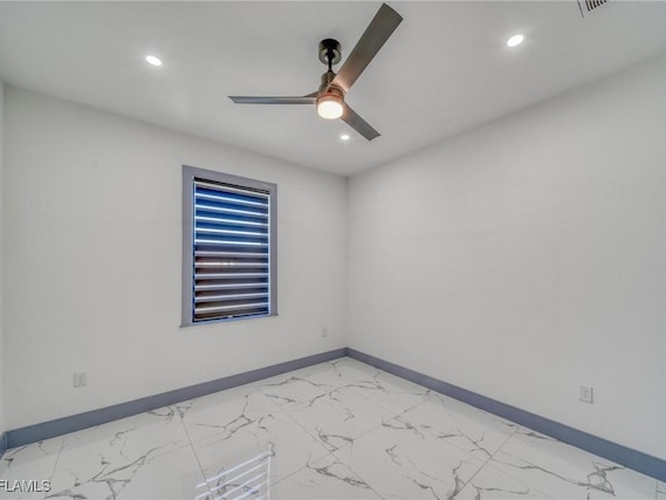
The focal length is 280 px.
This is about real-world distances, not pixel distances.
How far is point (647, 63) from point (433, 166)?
1679mm

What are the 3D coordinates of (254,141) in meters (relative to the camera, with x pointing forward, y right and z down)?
(3.13, -0.84, -1.18)

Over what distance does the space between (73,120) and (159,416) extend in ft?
8.67

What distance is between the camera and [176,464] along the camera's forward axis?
1.98 m

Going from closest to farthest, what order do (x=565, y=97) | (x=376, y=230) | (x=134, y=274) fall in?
1. (x=565, y=97)
2. (x=134, y=274)
3. (x=376, y=230)

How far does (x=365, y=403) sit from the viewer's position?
2775mm

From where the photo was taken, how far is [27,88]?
2.29 m

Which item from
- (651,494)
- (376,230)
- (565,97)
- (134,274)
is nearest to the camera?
(651,494)

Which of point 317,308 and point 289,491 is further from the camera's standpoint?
point 317,308

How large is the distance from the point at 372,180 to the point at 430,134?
3.63 feet

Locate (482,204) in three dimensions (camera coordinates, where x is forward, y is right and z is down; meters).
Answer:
(2.70, 1.46, -0.44)

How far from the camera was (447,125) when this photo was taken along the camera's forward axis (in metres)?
2.75

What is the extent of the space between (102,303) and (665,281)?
4.20 m

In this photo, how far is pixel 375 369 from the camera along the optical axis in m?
3.69

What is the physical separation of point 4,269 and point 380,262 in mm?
3416

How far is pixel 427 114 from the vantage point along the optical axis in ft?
8.36

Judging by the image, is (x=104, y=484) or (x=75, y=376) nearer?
(x=104, y=484)

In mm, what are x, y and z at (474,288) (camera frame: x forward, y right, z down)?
(2729, 1392, 376)

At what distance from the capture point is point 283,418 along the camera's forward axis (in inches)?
99.5

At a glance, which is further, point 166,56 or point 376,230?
point 376,230

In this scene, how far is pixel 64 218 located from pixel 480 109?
3607 millimetres

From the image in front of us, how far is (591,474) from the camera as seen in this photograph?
178 centimetres

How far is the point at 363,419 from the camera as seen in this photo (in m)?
2.49
